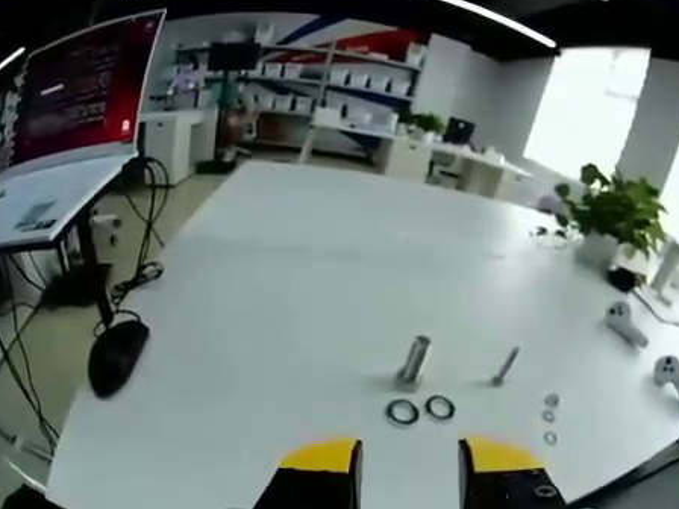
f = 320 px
How far is the spot at pixel (529,106) from where the picture was taken? Roughly is fine. Tell me briefly.

Approximately 376 centimeters.

what depth is the spot at pixel (588,461) at
Roughly is fine. Tell me briefly.

Maybe 23 centimeters.

Could you estimate how far the spot at pixel (596,67) is from the camera? Roughly is fine. Tell me briefly.

Roughly 240 centimeters.

Going by depth from the camera, is the spot at pixel (619,202) the nearer one relative to the spot at pixel (673,368)? Return a boolean.

false

Tell me the distance from the viewpoint to the spot at pixel (361,391). Roughly is fine. Tell me briefly.

Roughly 33 centimeters from the viewpoint.

